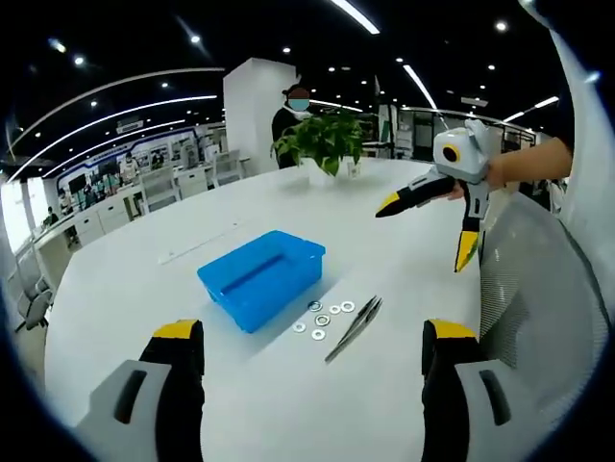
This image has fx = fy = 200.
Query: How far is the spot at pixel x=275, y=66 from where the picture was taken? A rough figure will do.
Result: roughly 2703 mm
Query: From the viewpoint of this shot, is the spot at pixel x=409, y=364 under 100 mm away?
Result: no
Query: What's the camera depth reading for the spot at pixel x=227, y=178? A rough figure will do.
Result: roughly 2697 mm
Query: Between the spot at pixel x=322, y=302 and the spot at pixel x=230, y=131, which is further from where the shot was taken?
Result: the spot at pixel x=230, y=131
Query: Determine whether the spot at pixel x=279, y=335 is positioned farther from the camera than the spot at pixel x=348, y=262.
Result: no
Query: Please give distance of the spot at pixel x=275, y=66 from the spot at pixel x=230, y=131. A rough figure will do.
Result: roughly 1482 mm
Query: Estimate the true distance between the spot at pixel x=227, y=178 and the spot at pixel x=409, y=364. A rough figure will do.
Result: roughly 3001 mm
